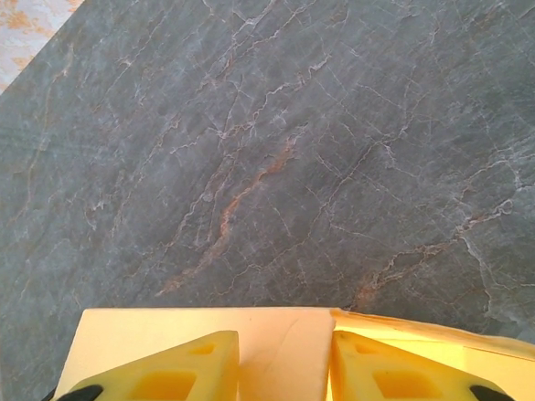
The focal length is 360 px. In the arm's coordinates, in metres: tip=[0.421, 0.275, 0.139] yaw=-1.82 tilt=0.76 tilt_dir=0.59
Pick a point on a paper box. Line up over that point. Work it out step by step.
Paper box: at (283, 363)
Where the gripper would land: (285, 346)
Gap right in the picture ≈ 0.002 m
Gap up in the picture ≈ -0.001 m
Picture right, in the arm's axes = (cos(yaw), sin(yaw)) = (cos(-1.82), sin(-1.82)) = (-0.247, -0.969)
Picture up, in the arm's axes = (-sin(yaw), cos(yaw)) = (0.969, -0.247)
Move = gap right × picture right + gap up × picture up = 0.002 × (-0.247, -0.969) + (-0.001) × (0.969, -0.247) = (-0.001, -0.002) m
New position = tip + move = (0.421, 0.275) + (-0.001, -0.002) = (0.420, 0.273) m
Length of the move = √((-0.001)² + (-0.002)²) = 0.002 m
Lined up to begin with (within 0.02 m)? 0.002 < 0.02, so yes
